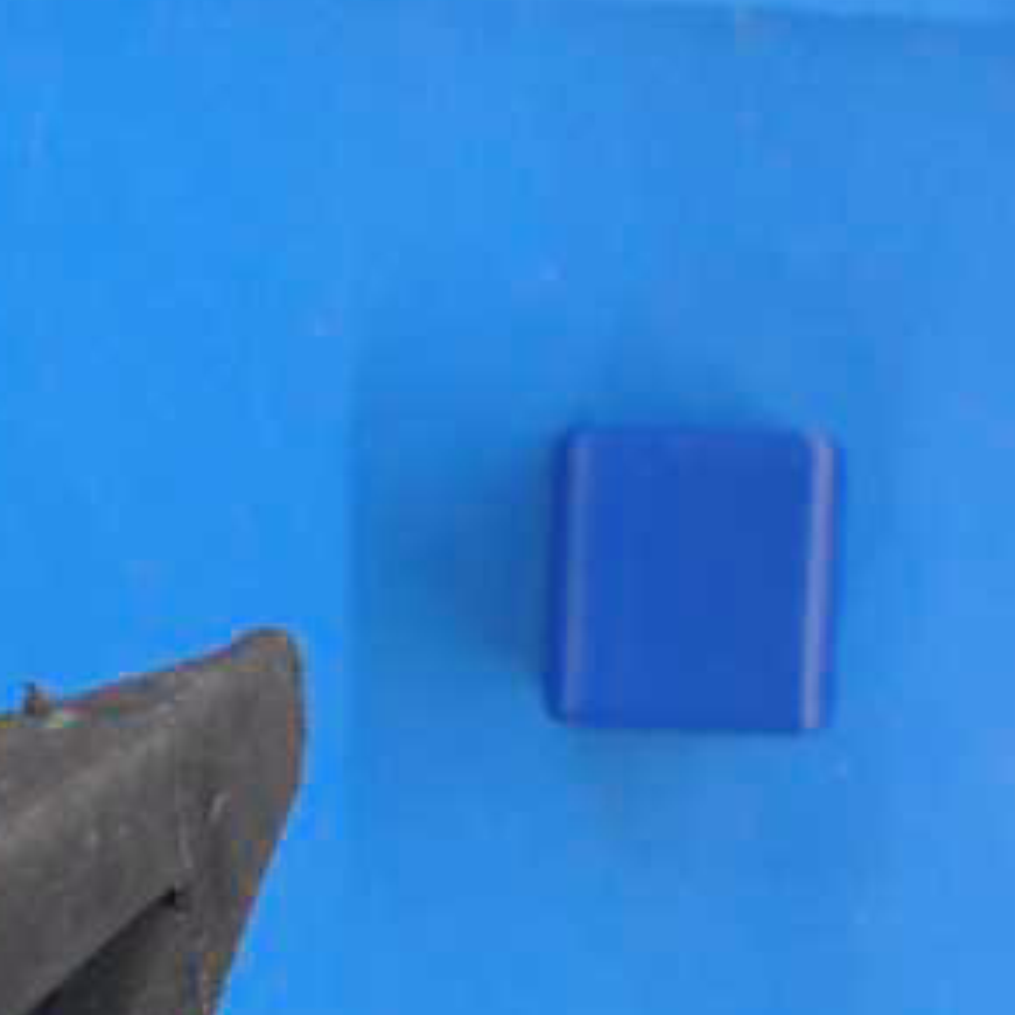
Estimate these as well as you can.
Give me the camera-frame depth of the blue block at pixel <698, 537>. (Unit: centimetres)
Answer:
28.4 centimetres
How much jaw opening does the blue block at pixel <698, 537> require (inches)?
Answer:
1.4 inches
